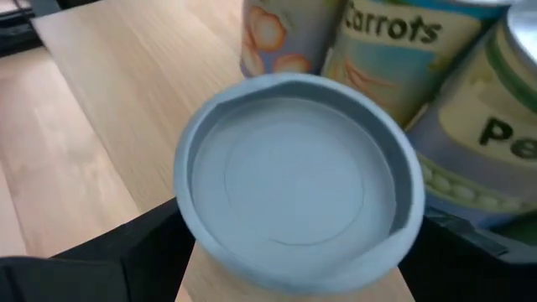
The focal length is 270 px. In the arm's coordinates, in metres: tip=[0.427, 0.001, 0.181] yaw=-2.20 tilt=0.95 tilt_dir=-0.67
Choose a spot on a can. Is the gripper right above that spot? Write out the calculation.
Can: pixel (288, 26)
Where the gripper would land: (292, 199)
Offset right in the image: about 0.001 m
Offset up in the image: about 0.100 m
Image right, in the arm's axes = (cos(yaw), sin(yaw)) = (cos(-2.20), sin(-2.20)) = (-0.589, -0.808)
Image up, in the arm's axes = (-sin(yaw), cos(yaw)) = (0.808, -0.589)
Move = offset right * image right + offset up * image up = 0.001 * (-0.589, -0.808) + 0.100 * (0.808, -0.589) = (0.080, -0.060) m
Target = tip + move = (0.427, 0.001) + (0.080, -0.060) = (0.507, -0.059) m
Distance to move = sqrt(0.080^2 + (-0.060)^2) = 0.100 m
Lined up (within 0.02 m)? 0.100 >= 0.02, so no
